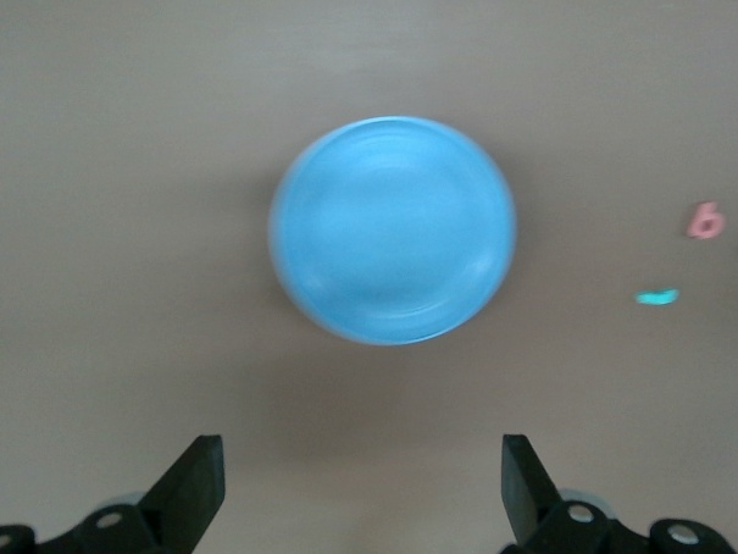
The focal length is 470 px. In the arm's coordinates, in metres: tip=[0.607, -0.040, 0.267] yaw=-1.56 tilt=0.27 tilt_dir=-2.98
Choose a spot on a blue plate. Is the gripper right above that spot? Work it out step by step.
Blue plate: pixel (392, 239)
Spot straight below the gripper: (368, 233)
Offset right in the picture ≈ 0.020 m
Offset up in the picture ≈ -0.006 m
Picture right, in the arm's axes = (cos(yaw), sin(yaw)) = (cos(-1.56), sin(-1.56)) = (0.011, -1.000)
Picture up, in the arm's axes = (-sin(yaw), cos(yaw)) = (1.000, 0.011)
Move = offset right × picture right + offset up × picture up = 0.020 × (0.011, -1.000) + (-0.006) × (1.000, 0.011) = (-0.006, -0.020) m
New position = tip + move = (0.607, -0.040) + (-0.006, -0.020) = (0.601, -0.060) m
Distance to move = √((-0.006)² + (-0.020)²) = 0.021 m
Lined up (within 0.02 m)? 0.021 ≥ 0.02, so no
